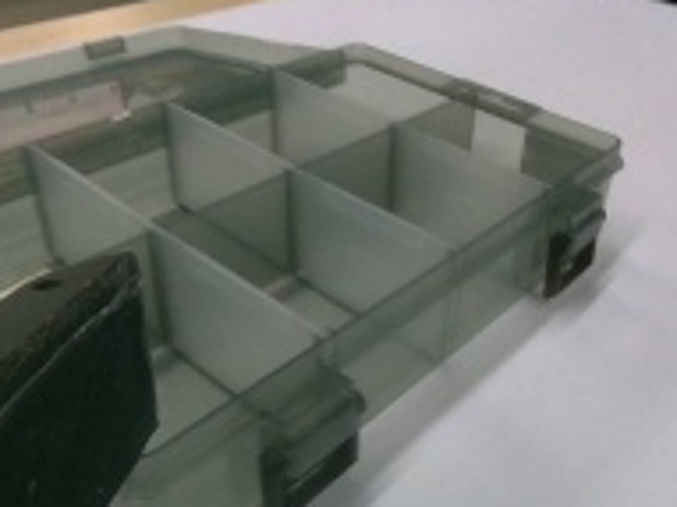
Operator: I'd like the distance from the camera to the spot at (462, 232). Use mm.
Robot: Approx. 263mm
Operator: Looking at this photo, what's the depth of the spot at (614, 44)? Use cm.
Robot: Approx. 46.6cm
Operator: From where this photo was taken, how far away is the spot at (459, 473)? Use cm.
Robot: Approx. 19.3cm
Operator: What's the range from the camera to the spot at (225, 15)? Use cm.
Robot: Approx. 48.1cm
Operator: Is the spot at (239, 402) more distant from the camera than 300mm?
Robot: No
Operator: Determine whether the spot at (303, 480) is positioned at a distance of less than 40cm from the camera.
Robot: Yes
